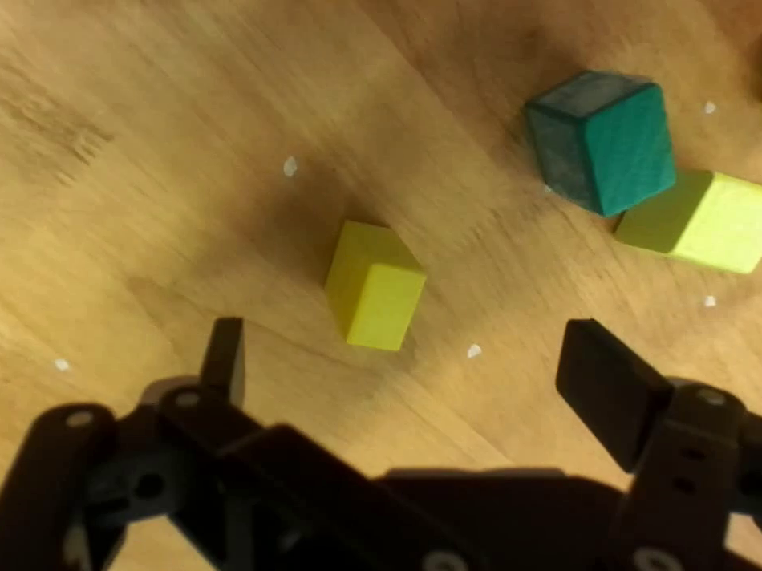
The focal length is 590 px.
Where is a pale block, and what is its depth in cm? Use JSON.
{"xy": [732, 221], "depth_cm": 18.8}
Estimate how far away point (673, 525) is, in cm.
7.4
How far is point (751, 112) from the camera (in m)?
0.206
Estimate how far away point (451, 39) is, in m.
0.181
